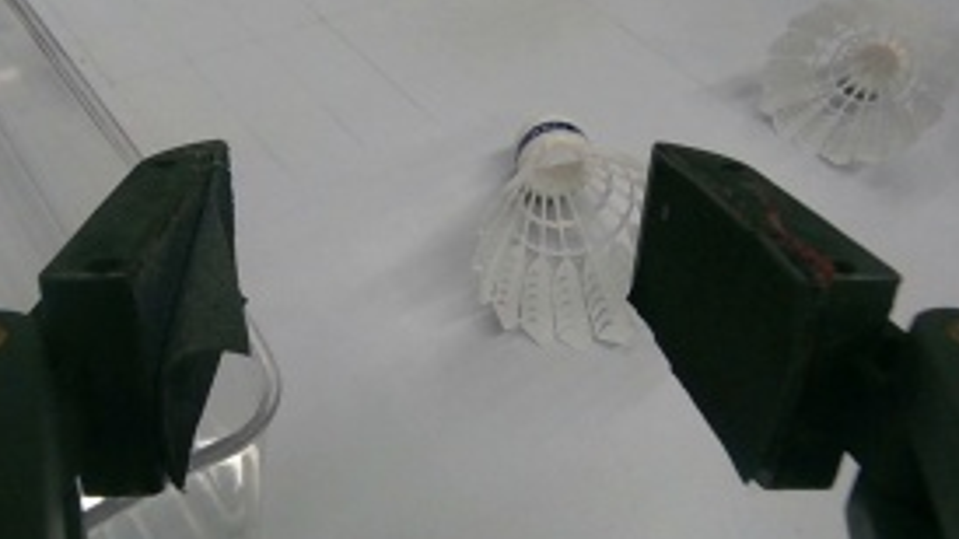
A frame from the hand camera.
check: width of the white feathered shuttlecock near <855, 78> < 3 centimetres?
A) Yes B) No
B
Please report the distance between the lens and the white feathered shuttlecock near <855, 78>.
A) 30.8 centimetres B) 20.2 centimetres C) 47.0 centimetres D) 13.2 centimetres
A
